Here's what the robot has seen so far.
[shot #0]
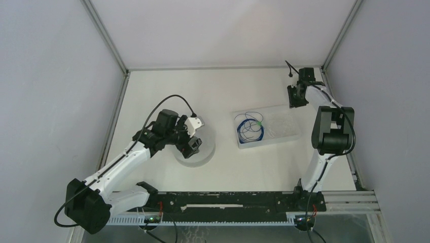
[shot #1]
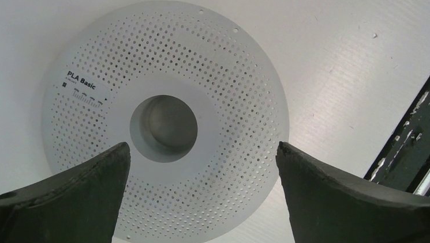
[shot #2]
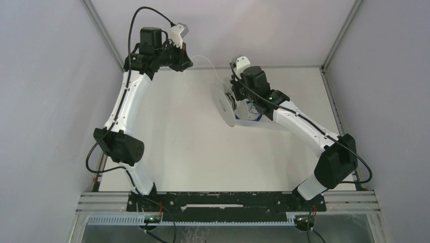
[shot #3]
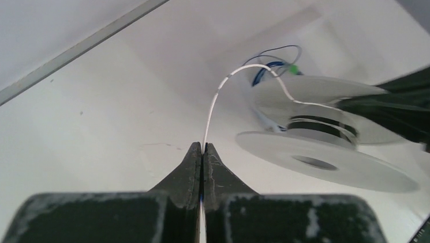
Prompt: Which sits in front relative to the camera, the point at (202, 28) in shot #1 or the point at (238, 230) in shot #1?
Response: point at (202, 28) in shot #1

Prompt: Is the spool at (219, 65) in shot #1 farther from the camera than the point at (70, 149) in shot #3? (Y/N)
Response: N

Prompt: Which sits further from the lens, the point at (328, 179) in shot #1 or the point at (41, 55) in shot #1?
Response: point at (41, 55) in shot #1

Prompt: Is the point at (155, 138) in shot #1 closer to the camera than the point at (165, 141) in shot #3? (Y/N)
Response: Y

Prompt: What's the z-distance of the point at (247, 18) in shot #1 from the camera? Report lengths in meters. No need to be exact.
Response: 0.25

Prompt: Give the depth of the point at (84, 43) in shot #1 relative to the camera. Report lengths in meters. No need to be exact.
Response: 0.19

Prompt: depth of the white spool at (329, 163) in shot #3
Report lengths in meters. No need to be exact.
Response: 0.27

